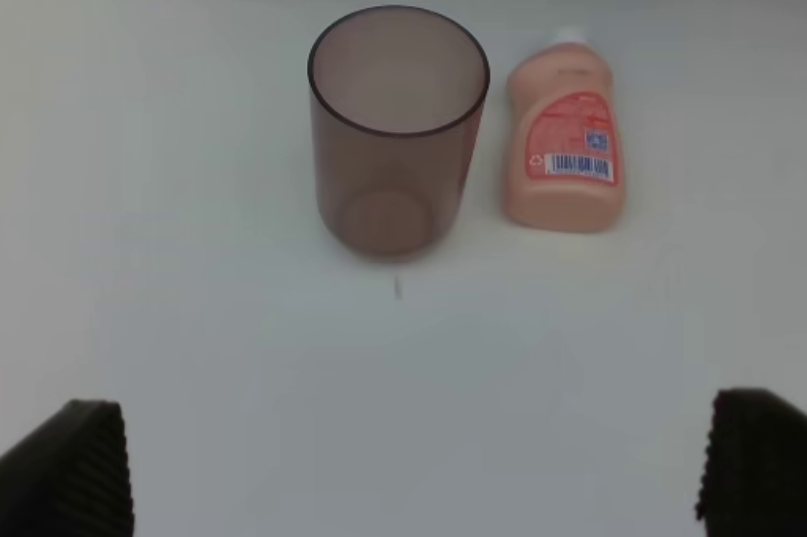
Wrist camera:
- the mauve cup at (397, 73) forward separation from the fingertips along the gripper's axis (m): 0.262
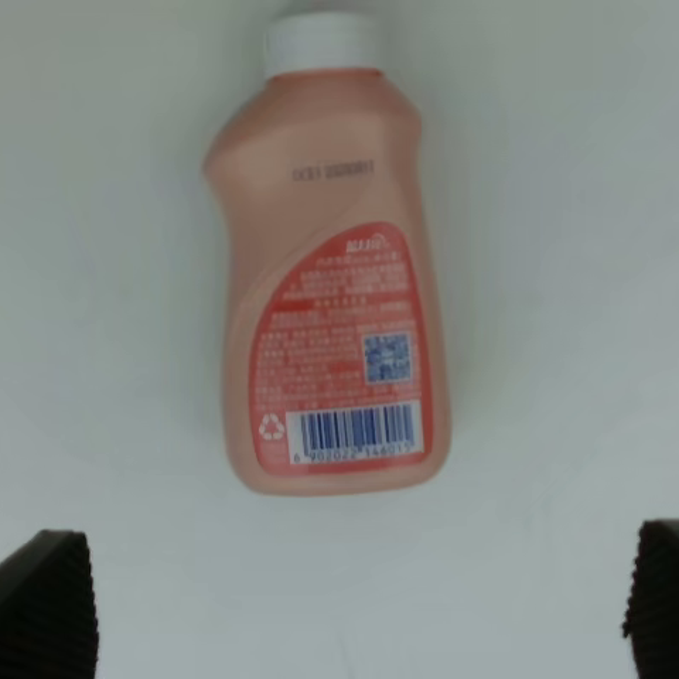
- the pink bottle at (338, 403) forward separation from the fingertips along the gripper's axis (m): 0.069
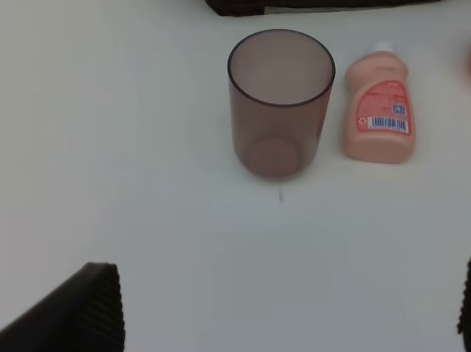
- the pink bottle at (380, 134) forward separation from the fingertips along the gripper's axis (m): 0.280
